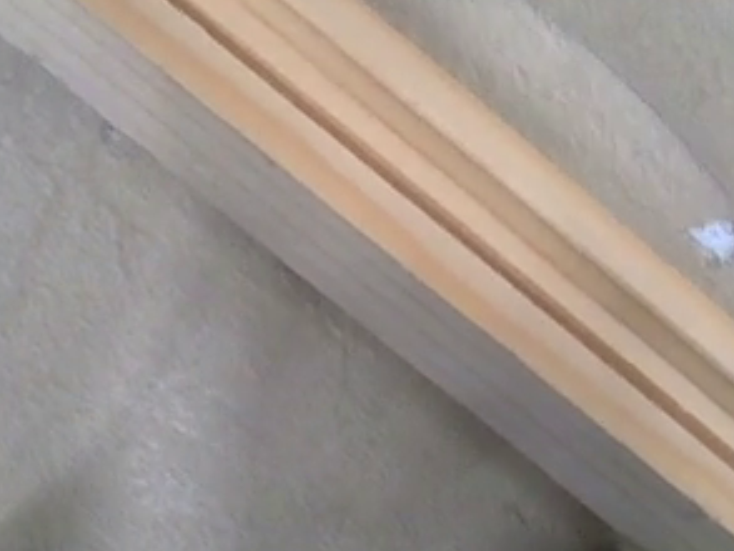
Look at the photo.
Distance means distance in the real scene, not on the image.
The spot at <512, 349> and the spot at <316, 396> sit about 1.1 in from each other.
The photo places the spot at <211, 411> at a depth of 5.7 in.
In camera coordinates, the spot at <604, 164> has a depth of 5.3 in.
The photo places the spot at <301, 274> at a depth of 5.4 in.
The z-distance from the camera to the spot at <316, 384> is 5.6 in.
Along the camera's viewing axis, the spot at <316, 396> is 5.6 in out.
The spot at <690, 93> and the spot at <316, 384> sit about 2.3 in from each other.
